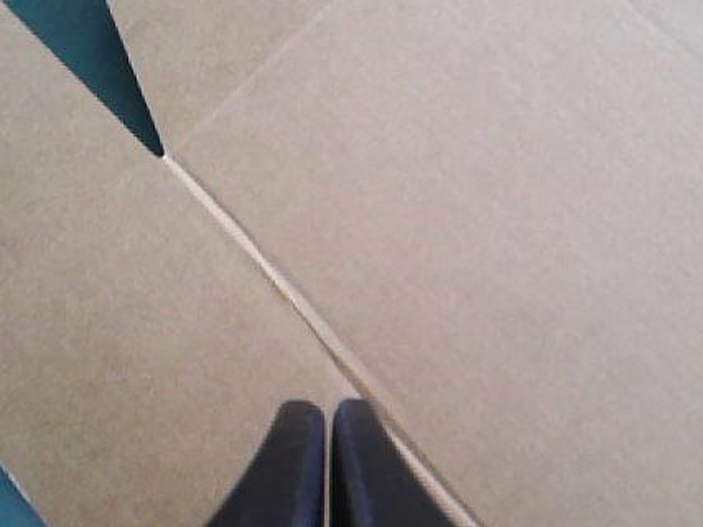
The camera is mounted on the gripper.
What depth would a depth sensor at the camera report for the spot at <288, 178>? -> about 24.8 centimeters
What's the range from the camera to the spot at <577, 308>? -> about 23.6 centimeters
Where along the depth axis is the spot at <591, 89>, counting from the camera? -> about 24.9 centimeters
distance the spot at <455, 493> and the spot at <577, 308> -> about 6.2 centimeters
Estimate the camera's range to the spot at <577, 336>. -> about 23.5 centimeters
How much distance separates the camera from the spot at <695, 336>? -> about 23.4 centimeters
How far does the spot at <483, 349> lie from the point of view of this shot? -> about 23.5 centimeters
